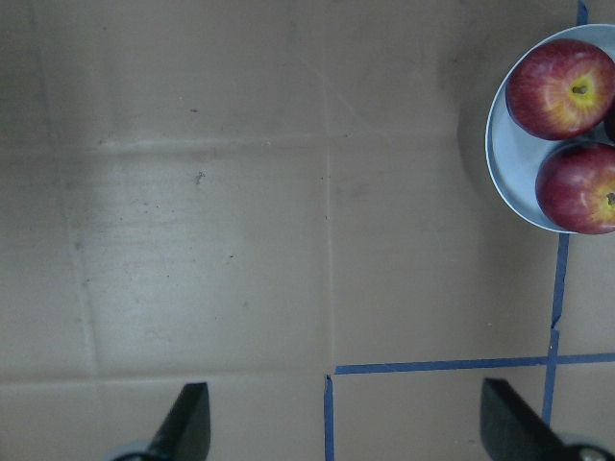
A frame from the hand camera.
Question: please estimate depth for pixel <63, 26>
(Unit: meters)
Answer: 0.383 meters

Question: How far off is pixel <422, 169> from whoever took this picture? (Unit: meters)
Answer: 0.415 meters

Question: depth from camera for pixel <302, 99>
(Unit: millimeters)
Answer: 399 millimeters

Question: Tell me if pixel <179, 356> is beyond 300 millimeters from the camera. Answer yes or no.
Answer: yes

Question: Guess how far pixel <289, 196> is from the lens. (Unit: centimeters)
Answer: 41.9 centimeters

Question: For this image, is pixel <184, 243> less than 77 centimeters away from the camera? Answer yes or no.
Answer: yes

